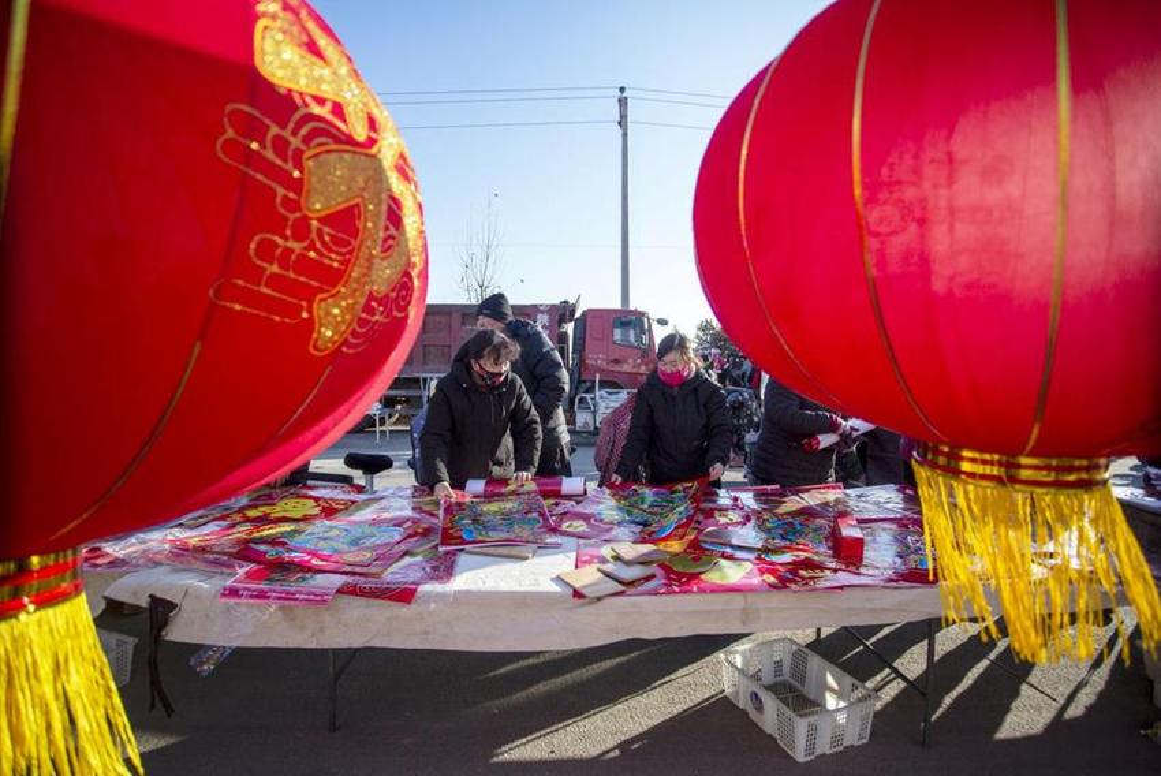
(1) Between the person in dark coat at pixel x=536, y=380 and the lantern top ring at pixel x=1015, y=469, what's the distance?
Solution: Best guess: 10.0 ft.
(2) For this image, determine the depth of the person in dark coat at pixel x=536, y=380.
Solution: About 14.0 ft.
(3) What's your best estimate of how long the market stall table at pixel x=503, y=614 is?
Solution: close to 8.0 ft
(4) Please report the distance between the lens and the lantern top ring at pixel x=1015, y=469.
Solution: I'd estimate 4.7 ft.
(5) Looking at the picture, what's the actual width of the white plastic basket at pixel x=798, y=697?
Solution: About 1.1 ft, judging by the image.
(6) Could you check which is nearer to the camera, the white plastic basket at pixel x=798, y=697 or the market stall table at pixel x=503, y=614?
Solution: The nearer one is the market stall table.
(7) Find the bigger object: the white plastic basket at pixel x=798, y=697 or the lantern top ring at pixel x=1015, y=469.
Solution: bigger is the white plastic basket
